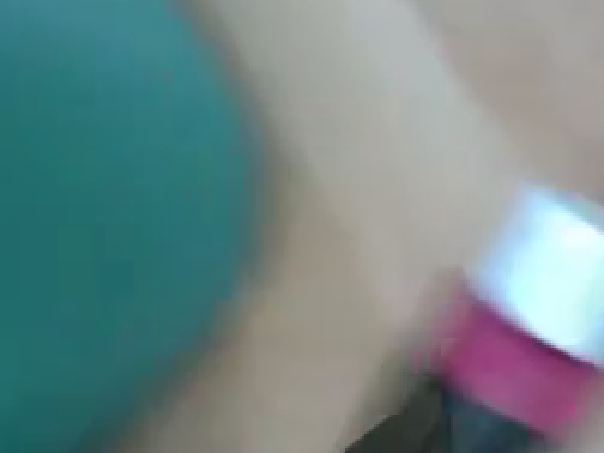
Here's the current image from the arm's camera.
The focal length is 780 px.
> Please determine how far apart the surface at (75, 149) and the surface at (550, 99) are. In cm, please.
They're about 9.2 cm apart.
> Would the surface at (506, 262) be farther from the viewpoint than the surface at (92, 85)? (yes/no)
no
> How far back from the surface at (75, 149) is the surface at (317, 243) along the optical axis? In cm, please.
Close to 4.2 cm.
